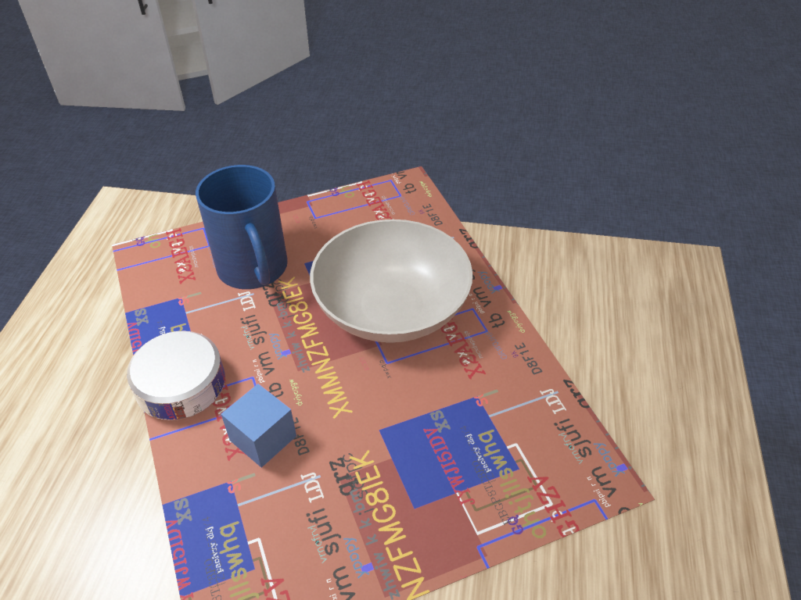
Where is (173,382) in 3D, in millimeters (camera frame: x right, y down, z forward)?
(-206, 75, 660)

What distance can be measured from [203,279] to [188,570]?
32.9cm

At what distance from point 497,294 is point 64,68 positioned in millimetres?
1871

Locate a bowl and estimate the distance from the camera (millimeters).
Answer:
(391, 280), 790 millimeters

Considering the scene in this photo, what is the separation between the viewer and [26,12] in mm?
2023

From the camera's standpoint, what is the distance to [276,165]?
6.635ft

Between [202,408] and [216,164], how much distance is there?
1.474 meters

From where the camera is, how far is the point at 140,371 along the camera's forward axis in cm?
66.9

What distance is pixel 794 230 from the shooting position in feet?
5.962

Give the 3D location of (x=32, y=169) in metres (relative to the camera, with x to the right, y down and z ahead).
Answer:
(-1.020, -0.361, 2.018)

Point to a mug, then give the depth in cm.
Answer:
[243, 226], 72.4 cm

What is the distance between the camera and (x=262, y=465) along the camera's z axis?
63.8cm

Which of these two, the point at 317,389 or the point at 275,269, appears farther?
the point at 275,269

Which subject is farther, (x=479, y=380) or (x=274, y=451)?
(x=479, y=380)

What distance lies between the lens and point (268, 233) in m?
0.749

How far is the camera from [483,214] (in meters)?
1.871

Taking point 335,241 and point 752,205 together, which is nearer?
point 335,241

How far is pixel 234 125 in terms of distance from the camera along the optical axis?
215.8 centimetres

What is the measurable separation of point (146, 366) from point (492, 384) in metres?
0.324
